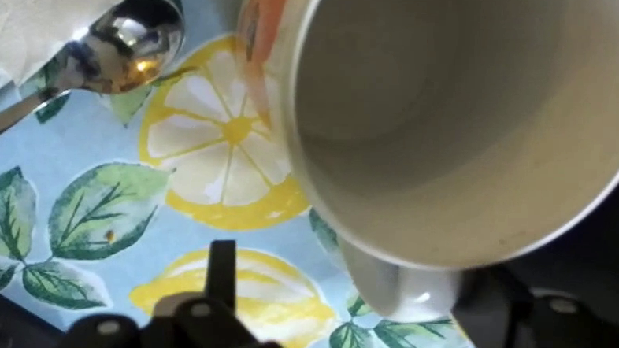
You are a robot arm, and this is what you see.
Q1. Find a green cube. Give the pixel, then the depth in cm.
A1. This photo doesn't show any green cube.

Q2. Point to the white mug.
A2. <465, 94>

